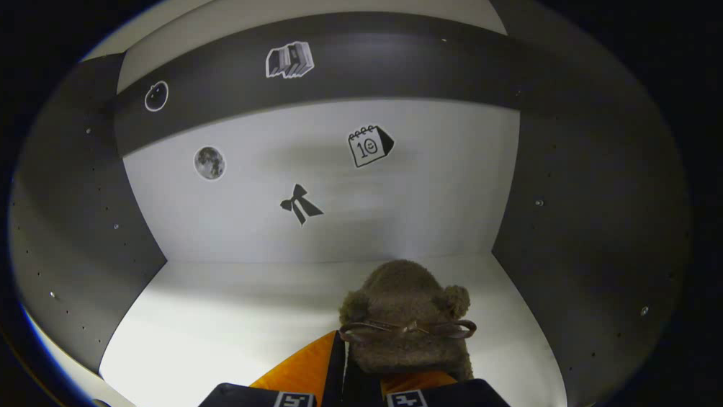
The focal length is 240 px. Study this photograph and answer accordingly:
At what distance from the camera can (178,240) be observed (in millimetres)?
254

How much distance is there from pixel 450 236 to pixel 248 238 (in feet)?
0.808

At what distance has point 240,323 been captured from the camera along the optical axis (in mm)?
180

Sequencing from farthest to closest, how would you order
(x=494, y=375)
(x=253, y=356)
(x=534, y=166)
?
(x=534, y=166)
(x=253, y=356)
(x=494, y=375)

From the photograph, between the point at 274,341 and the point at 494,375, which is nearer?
the point at 494,375

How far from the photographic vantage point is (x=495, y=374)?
11.3cm

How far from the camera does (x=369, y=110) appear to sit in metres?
0.199

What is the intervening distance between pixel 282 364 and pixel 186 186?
0.819ft

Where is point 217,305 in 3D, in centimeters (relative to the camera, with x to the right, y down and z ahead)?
(-16.5, 12.7, 20.1)

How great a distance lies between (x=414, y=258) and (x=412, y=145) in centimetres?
15.4

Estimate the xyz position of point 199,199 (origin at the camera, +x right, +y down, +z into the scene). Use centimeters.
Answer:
(-19.4, -1.1, 22.9)

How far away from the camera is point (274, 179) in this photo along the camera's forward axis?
22.5 cm

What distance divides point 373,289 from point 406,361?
0.214 ft

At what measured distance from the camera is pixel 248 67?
0.171 metres

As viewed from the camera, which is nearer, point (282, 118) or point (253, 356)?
point (253, 356)

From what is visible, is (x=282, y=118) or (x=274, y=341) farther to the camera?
(x=282, y=118)

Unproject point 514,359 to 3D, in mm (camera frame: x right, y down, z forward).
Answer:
(138, 145, 122)

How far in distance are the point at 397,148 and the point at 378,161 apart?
0.080 ft

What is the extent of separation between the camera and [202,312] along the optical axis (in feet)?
0.615

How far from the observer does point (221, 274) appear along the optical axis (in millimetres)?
252

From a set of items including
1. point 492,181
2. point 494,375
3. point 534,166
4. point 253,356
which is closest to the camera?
point 494,375

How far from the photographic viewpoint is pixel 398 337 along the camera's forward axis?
9.5cm
